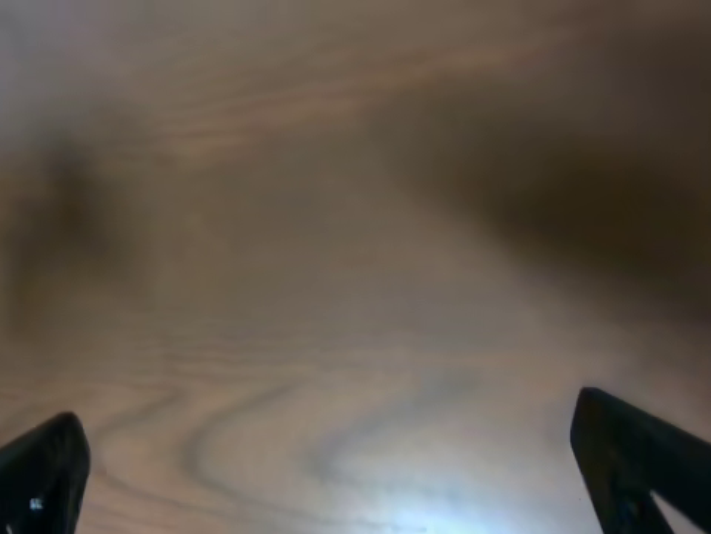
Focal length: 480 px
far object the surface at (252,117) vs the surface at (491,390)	surface at (252,117)
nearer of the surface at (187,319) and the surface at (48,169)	surface at (187,319)
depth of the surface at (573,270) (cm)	26.1
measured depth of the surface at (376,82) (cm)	32.5
